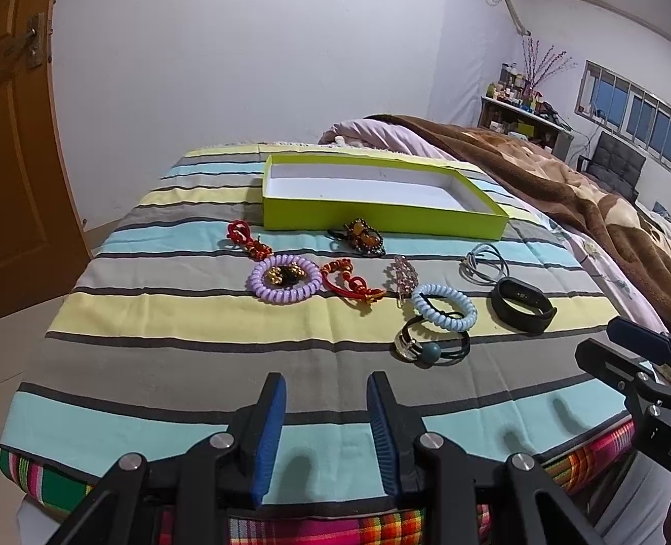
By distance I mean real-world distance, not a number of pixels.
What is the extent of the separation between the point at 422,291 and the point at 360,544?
0.18 metres

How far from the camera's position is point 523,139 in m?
1.96

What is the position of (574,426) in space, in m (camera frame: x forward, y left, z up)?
(0.149, -0.168, -0.101)

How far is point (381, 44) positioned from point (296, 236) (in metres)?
1.66

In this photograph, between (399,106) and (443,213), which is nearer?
(443,213)

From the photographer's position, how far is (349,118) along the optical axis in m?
1.56

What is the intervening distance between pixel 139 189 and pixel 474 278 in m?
1.37

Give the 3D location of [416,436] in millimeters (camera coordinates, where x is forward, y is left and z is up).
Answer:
(78, -24, -46)

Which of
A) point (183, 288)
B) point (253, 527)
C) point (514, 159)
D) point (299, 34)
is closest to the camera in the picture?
point (253, 527)

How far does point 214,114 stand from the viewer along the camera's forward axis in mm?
1161

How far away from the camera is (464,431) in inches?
5.91

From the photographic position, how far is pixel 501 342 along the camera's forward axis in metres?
0.21

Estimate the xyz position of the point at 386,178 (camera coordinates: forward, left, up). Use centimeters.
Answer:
(43.5, -7.4, 13.7)

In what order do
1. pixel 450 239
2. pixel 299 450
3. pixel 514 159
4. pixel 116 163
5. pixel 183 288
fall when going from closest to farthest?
pixel 299 450 → pixel 183 288 → pixel 450 239 → pixel 514 159 → pixel 116 163

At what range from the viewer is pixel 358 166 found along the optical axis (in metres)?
0.42

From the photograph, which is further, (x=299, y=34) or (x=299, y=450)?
(x=299, y=34)

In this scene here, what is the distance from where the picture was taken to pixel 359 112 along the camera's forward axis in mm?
1576

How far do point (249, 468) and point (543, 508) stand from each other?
0.08 m

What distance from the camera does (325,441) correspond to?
141 mm

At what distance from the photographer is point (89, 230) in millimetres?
1043

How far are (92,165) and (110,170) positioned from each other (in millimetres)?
89

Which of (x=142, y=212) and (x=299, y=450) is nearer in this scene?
(x=299, y=450)

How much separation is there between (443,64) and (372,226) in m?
2.05
